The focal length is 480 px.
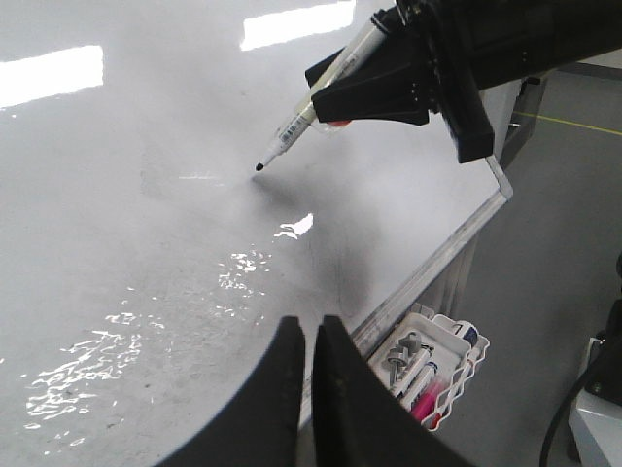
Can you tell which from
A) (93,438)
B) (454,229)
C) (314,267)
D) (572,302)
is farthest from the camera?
(572,302)

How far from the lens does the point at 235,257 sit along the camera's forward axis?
12.88 inches

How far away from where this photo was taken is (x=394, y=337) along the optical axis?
1.984 ft

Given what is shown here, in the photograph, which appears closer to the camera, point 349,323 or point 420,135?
point 349,323

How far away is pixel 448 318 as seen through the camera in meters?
0.74

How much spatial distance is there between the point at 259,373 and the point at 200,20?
34.6 centimetres

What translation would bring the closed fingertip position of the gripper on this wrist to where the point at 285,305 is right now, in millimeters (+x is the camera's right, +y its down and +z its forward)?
(-18, 32, 226)

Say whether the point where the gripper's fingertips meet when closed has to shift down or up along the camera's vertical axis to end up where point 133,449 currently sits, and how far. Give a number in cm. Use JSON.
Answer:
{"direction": "down", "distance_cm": 8.8}

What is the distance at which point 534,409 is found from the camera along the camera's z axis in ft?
4.68

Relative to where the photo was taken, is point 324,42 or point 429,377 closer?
point 324,42

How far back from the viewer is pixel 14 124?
0.855ft

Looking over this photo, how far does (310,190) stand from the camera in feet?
1.30

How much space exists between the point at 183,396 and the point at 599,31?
312 millimetres

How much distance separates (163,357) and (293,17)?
32.3cm

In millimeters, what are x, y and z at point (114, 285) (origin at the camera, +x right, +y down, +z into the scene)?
(-110, 40, 268)

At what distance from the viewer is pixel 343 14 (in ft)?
1.65

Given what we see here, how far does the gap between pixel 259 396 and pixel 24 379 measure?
203 millimetres

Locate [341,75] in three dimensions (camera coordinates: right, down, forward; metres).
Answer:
(0.019, -0.087, 0.300)

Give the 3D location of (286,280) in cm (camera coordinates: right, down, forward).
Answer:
(-1.9, 4.9, 34.9)

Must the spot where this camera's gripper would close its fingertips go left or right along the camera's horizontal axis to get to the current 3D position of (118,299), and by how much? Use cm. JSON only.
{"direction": "left", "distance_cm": 10.7}

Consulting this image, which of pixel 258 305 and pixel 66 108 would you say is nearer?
pixel 66 108

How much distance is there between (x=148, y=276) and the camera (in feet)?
0.93

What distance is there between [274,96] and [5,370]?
0.886 ft

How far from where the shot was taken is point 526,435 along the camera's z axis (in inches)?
53.20

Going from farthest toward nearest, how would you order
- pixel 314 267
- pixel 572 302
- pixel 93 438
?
pixel 572 302
pixel 314 267
pixel 93 438

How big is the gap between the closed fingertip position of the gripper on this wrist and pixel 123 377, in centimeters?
18.0

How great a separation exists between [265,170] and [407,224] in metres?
0.17
